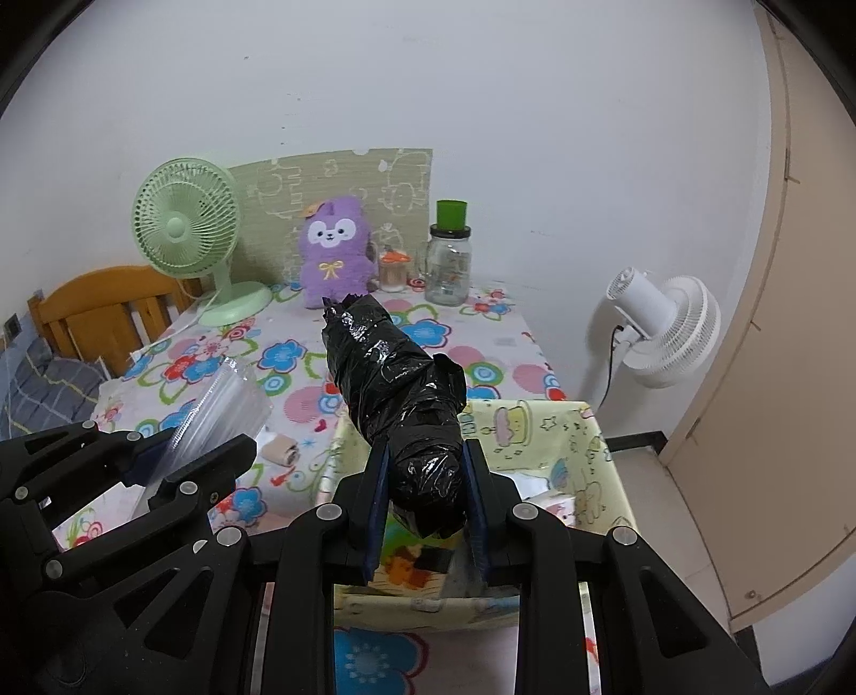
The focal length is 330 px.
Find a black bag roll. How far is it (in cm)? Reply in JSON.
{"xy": [402, 394], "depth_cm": 12.4}
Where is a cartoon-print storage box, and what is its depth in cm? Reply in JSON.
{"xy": [551, 440], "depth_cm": 26.5}
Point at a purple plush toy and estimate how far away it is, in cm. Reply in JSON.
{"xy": [337, 269], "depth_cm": 55.5}
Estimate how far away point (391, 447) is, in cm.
10.8
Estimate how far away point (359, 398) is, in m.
0.131
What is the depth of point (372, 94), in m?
0.469
